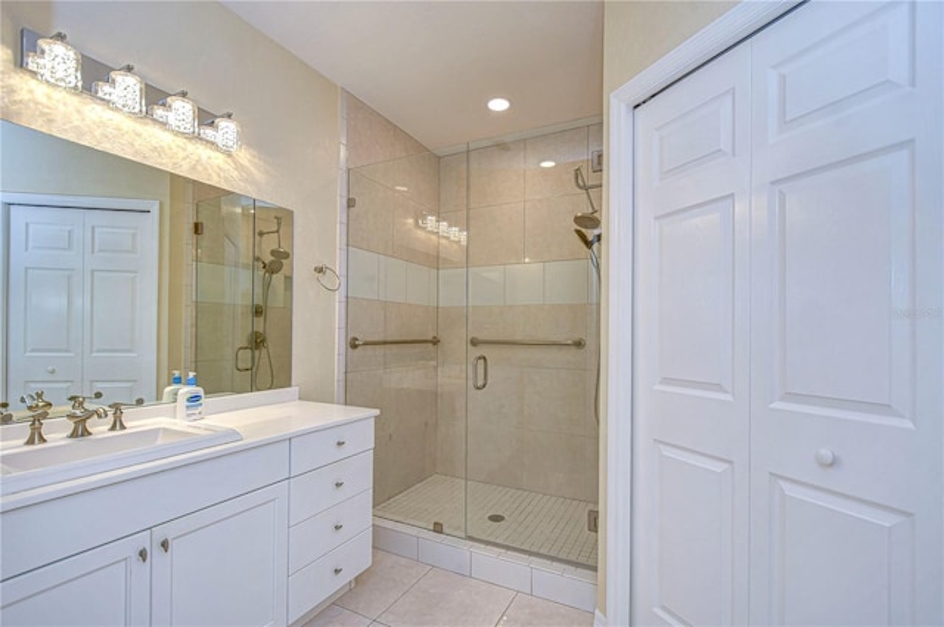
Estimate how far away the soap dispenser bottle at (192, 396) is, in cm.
161.4
